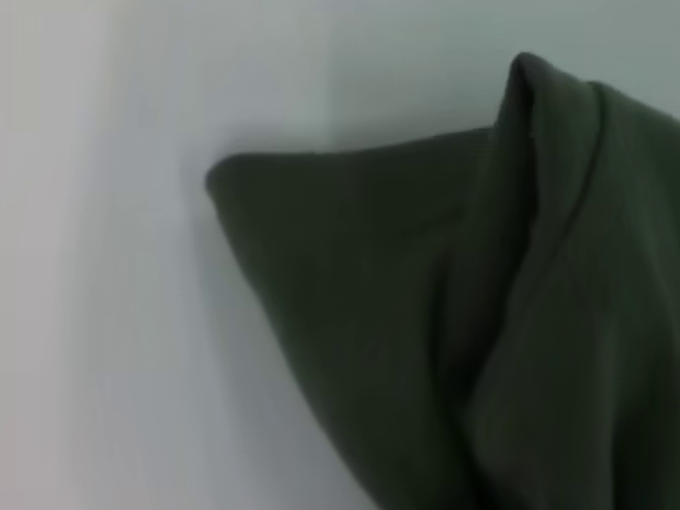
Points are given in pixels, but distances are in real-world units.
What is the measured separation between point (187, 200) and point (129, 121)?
0.017 meters

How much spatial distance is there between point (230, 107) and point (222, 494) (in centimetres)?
6.9

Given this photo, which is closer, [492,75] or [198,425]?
[198,425]

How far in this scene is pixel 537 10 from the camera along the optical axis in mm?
243

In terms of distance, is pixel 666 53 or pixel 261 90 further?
pixel 666 53

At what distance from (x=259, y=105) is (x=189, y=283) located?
3.7 cm

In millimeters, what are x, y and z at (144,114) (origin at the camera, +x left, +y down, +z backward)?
(34, -25, -201)

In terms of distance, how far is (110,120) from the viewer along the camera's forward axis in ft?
0.649

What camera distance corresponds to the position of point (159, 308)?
0.195m

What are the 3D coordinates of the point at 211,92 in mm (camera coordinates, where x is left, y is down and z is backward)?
(23, -30, -207)

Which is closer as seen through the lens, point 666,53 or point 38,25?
point 38,25

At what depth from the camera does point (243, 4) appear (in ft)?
0.699

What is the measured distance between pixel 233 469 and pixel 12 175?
0.061 meters

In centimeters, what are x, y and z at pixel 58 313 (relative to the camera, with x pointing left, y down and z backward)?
(4.5, 0.9, -18.8)

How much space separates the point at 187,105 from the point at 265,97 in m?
0.015

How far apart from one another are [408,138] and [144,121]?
52 mm

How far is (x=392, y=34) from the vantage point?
0.226m

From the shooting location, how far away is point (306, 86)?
0.707 feet

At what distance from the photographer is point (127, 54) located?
7.93 inches

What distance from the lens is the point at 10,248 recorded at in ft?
0.613

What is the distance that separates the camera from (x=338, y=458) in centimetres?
20.4
